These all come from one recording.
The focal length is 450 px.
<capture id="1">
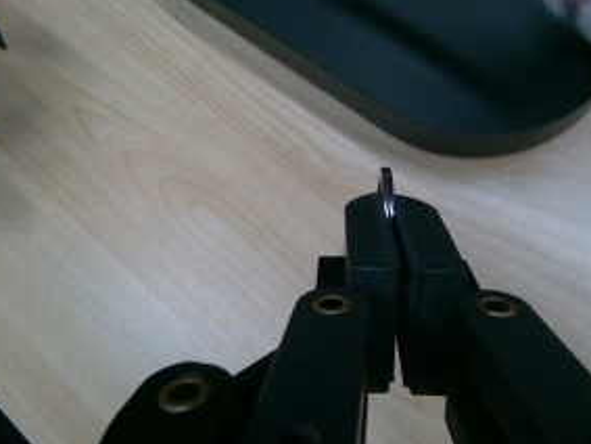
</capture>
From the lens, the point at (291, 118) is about 9.6 inches away.
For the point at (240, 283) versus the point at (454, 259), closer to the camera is the point at (454, 259).
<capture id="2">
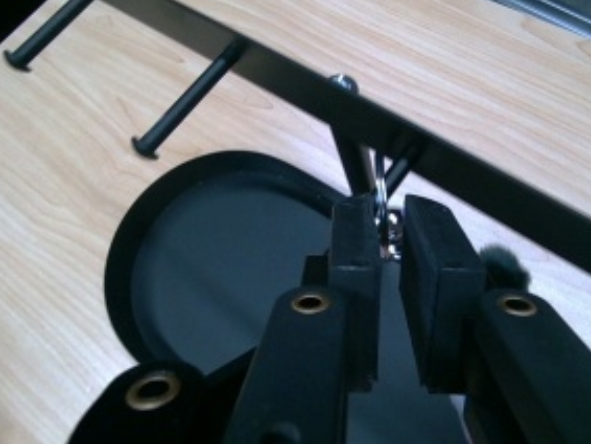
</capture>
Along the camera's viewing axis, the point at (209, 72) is 5.5 inches out.
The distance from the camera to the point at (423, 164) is 3.8 inches.
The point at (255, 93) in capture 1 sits 10.0 inches from the camera.
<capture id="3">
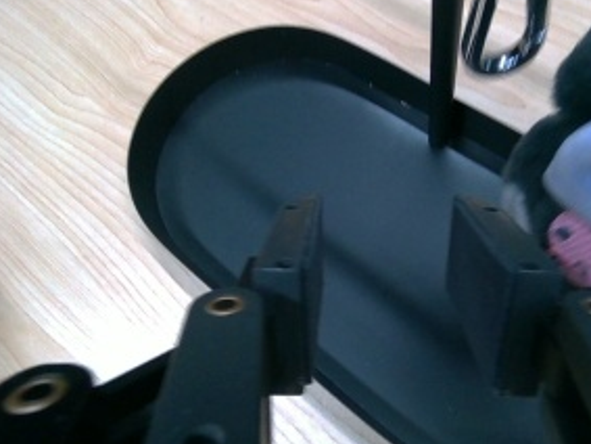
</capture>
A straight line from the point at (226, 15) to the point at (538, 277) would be 12.4 inches long.
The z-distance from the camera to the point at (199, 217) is 10.8 inches.
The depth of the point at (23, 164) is 12.7 inches.
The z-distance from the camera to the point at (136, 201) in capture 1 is 10.0 inches.
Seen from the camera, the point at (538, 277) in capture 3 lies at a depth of 2.8 inches.
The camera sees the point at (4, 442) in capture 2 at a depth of 12.2 inches.
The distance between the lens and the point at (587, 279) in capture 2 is 10.4 inches.
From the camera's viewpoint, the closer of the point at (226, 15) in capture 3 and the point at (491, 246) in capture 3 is the point at (491, 246) in capture 3.
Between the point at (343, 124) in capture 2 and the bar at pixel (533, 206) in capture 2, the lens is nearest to the bar at pixel (533, 206) in capture 2.
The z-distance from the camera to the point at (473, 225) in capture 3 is 3.5 inches.
